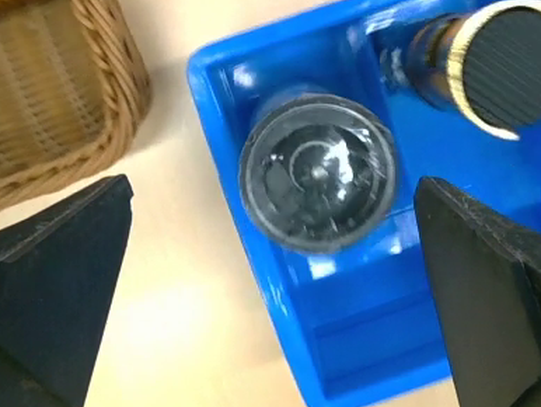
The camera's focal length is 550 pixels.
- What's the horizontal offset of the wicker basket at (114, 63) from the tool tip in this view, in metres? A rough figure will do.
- Maybe 0.08 m left.
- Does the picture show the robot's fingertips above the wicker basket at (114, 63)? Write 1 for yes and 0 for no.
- 0.
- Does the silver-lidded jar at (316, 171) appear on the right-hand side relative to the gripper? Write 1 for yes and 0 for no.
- 1
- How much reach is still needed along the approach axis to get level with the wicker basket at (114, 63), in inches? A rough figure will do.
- Estimated 5 in.
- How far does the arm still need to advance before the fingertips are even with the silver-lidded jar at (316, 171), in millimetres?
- I'd say 37 mm.
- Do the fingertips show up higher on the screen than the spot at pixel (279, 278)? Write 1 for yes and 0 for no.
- 1.
